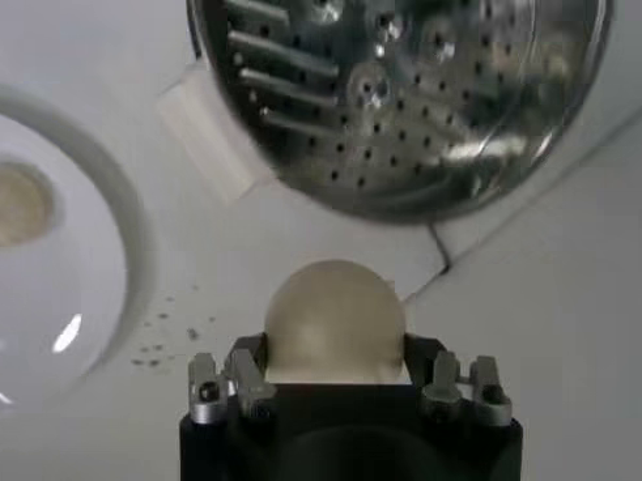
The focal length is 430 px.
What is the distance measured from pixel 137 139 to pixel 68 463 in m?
0.41

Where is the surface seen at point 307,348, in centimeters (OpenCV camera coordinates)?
(-0.7, 5.4, 21.5)

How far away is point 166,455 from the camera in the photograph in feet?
1.81

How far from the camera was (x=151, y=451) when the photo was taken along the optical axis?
0.54 m

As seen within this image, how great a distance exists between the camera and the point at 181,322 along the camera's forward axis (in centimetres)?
50.8

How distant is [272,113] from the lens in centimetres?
32.8

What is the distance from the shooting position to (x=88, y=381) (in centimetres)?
49.7

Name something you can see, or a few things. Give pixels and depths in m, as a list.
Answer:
- baozi (334, 320): 0.217 m

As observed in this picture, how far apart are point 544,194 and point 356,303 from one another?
0.49 metres

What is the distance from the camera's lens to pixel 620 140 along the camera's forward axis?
24.07 inches

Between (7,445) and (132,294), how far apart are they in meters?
0.23

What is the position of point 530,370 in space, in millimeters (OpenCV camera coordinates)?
(334, 208, 684)

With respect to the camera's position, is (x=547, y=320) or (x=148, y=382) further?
(x=547, y=320)

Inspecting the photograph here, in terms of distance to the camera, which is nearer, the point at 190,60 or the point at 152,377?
the point at 190,60

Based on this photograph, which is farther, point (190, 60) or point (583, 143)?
point (583, 143)

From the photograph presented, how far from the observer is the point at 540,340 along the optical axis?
0.67 metres

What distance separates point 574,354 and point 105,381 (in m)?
0.70

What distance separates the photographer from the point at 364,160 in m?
0.35
